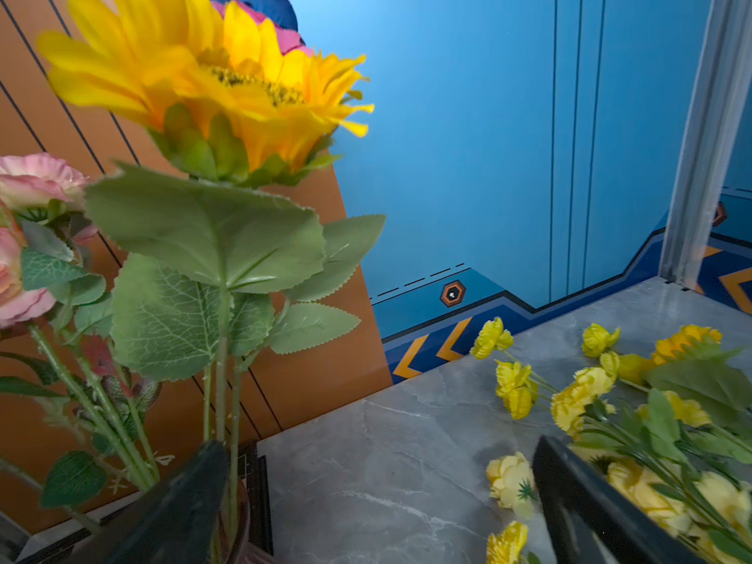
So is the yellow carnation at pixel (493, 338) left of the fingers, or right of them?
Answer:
right
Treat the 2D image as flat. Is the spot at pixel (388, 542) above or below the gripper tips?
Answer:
below
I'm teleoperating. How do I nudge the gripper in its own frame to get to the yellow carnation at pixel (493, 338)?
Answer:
15.2 cm to the right, 17.8 cm down and 28.5 cm forward
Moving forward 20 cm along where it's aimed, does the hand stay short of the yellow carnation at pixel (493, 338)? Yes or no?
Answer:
yes
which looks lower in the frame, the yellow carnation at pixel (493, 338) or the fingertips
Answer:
the fingertips
